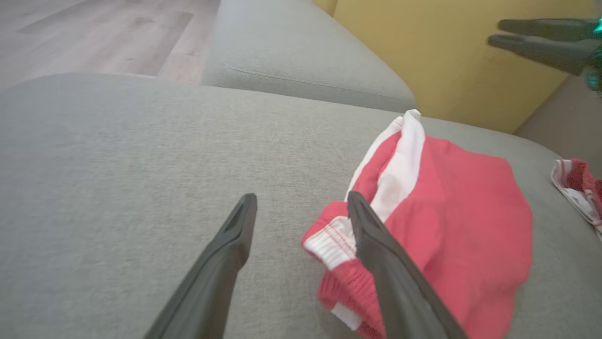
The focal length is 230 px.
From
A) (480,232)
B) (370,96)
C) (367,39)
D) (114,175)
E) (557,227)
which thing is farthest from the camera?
(367,39)

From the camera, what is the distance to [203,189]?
18.6cm

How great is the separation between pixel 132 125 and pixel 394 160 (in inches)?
10.26

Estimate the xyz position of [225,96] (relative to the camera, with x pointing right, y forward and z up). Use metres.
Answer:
(-0.102, 0.309, 0.113)

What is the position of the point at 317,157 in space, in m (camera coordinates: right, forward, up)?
(0.018, 0.246, 0.024)

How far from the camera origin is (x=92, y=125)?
212 millimetres

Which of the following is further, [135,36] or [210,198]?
[135,36]

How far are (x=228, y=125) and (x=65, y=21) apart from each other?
1784mm

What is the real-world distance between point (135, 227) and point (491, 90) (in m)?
0.755

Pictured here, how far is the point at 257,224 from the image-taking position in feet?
0.570

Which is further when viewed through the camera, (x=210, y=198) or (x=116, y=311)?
(x=210, y=198)

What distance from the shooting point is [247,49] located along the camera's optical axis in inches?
20.26

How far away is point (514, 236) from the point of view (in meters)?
0.202

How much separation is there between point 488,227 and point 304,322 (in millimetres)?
189

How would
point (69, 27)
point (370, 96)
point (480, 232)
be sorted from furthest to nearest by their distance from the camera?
point (69, 27)
point (370, 96)
point (480, 232)

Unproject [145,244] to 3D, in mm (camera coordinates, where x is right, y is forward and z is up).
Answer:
(-101, 146, -42)

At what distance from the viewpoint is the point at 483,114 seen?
60.5cm

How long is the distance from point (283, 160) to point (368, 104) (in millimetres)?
428

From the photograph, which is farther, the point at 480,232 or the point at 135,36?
the point at 135,36

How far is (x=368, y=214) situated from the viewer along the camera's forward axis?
3.49 inches

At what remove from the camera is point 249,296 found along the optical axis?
14.0 centimetres

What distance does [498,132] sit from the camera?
0.520 metres

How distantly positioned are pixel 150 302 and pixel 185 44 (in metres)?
1.618
